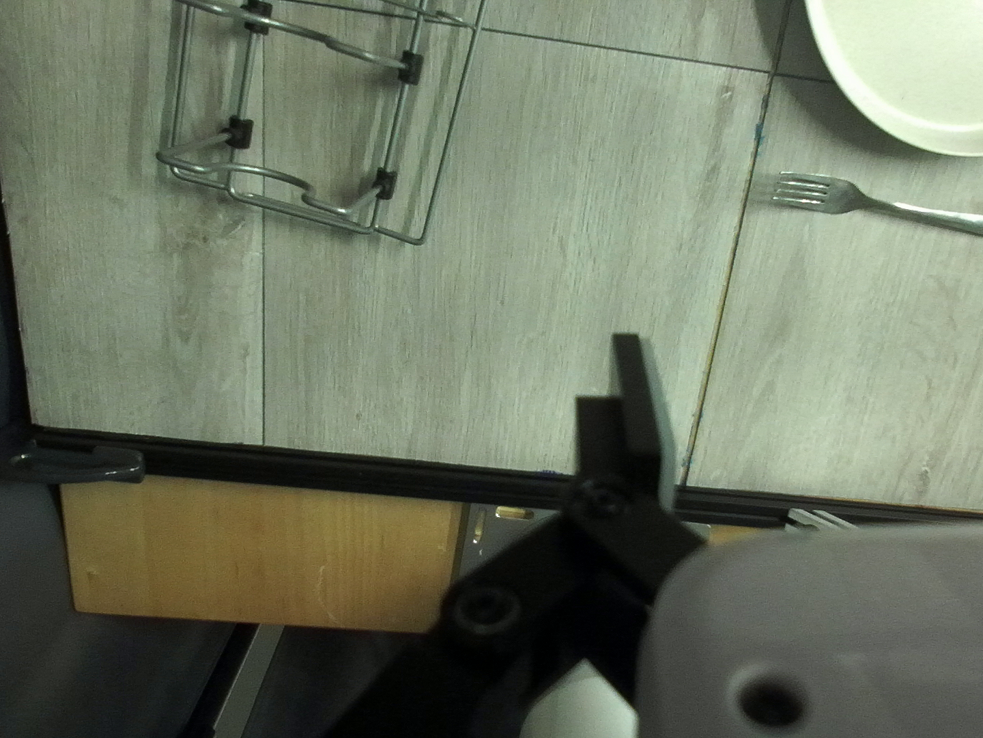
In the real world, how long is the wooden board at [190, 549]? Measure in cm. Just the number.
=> 28.5
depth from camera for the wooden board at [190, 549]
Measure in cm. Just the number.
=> 55.5
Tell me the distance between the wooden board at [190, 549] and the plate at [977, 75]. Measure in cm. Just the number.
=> 63.5
